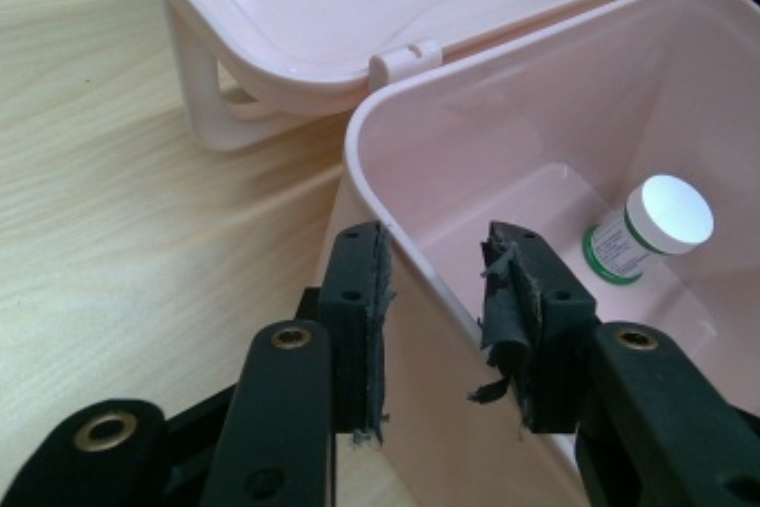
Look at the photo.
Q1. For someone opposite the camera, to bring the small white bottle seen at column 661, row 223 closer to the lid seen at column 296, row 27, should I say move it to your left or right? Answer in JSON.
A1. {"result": "right"}

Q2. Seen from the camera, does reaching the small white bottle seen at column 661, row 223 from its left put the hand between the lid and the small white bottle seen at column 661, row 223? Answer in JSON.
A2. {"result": "yes"}

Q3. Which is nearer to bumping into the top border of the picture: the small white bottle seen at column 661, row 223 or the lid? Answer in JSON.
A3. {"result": "the lid"}

